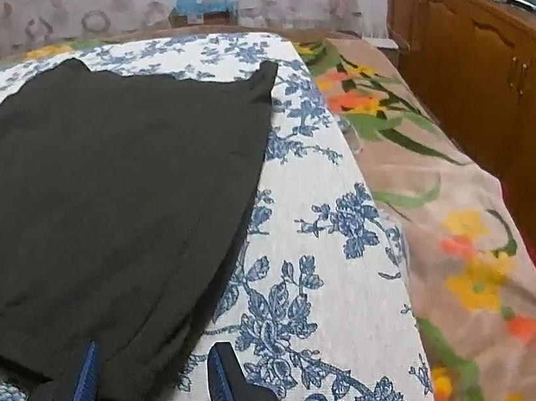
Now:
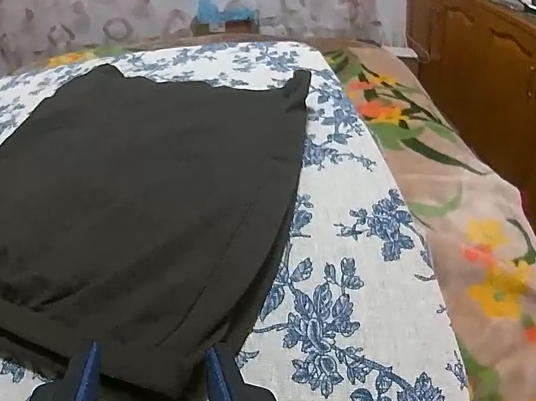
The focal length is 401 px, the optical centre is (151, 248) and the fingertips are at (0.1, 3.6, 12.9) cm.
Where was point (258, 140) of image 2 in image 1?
[220, 134]
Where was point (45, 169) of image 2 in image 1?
[3, 166]
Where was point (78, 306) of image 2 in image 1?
[35, 311]
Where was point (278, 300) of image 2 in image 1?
[232, 301]
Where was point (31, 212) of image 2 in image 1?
out of view
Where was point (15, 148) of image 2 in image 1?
out of view
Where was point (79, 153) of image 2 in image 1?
[37, 148]
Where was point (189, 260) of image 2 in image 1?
[147, 261]
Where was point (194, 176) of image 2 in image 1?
[151, 171]
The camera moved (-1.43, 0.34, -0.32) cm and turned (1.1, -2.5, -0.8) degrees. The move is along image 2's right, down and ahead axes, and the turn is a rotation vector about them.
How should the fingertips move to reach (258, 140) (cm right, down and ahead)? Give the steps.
Same point in image 1: (220, 134)
Lens distortion: too large to triangulate
Depth ~ 24.7 cm
Right of the camera ~ 7.0 cm
Down from the camera ~ -7.0 cm
Offset = (right, down, depth) - fingertips = (7.0, -7.0, 24.7) - (0.1, 3.6, 12.9) = (6.9, -10.6, 11.8) cm
Is that point where the fingertips would close? no
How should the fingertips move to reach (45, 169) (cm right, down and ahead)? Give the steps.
Same point in image 1: (3, 166)
Lens distortion: too large to triangulate
Depth ~ 25.7 cm
Right of the camera ~ -7.0 cm
Down from the camera ~ -5.3 cm
Offset = (right, down, depth) - fingertips = (-7.0, -5.3, 25.7) - (0.1, 3.6, 12.9) = (-7.1, -8.9, 12.8) cm
Is that point where the fingertips would close? no
